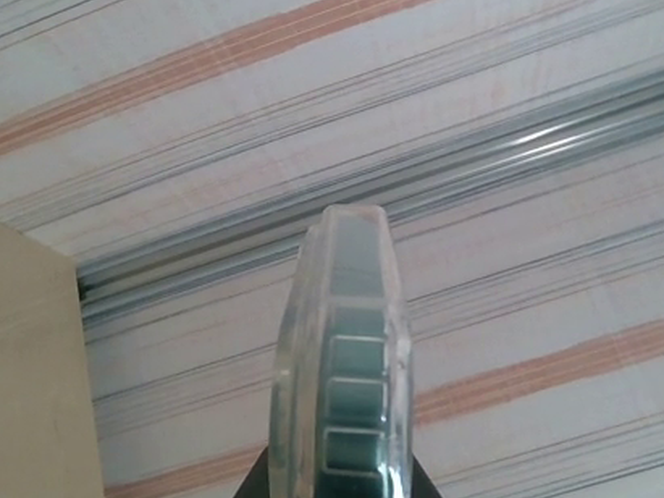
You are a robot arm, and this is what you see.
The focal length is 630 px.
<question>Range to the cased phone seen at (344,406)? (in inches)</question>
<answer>2.7 in</answer>
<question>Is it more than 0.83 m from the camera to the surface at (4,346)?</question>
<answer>no</answer>
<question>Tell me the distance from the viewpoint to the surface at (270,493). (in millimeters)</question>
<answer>74 mm</answer>
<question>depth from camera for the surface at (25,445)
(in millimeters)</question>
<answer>557 mm</answer>
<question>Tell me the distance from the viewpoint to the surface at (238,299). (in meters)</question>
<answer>0.767 m</answer>
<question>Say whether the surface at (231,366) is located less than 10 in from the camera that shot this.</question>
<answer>no</answer>
